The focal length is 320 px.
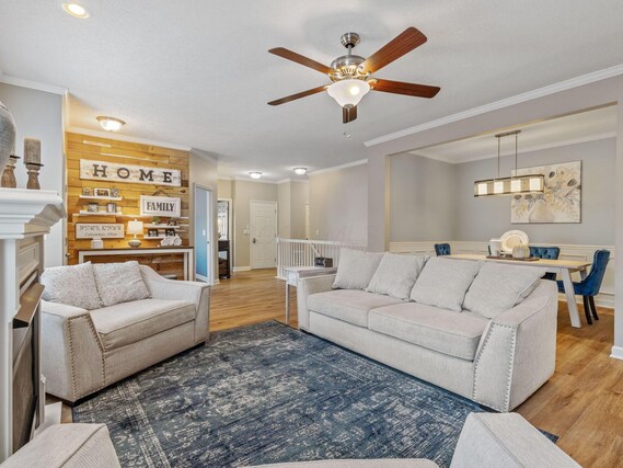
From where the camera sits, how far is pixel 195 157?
6.09 metres

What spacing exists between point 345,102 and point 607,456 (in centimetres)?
269

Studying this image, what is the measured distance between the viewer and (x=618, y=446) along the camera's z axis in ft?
5.89

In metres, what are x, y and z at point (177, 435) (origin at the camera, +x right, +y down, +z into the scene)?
(-0.76, 1.14, 1.81)

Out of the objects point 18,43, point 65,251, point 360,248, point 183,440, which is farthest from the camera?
point 360,248

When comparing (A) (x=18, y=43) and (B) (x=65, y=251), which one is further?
(B) (x=65, y=251)

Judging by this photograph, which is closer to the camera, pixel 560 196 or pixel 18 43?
pixel 18 43

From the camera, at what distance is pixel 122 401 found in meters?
2.16

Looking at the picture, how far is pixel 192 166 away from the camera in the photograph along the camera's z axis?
597 centimetres

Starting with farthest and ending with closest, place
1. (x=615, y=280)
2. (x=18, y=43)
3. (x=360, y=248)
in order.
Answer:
(x=360, y=248) → (x=615, y=280) → (x=18, y=43)

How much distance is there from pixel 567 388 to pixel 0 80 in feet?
19.0

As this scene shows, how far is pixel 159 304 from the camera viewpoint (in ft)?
9.38

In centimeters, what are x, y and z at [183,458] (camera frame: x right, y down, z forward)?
(-65, 114, 163)

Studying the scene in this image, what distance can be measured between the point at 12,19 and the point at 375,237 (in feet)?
15.5

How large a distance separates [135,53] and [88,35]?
0.34 m

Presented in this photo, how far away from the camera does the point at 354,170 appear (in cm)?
726

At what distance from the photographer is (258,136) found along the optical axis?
16.8 ft

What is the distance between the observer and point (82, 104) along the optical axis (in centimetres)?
390

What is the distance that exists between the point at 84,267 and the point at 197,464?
2019 millimetres

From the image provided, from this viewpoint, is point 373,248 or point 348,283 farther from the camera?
point 373,248

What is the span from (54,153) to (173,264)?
2.60 m

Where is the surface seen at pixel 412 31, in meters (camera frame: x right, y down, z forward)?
(0.59, -1.19, 1.90)

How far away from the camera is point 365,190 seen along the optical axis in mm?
6999
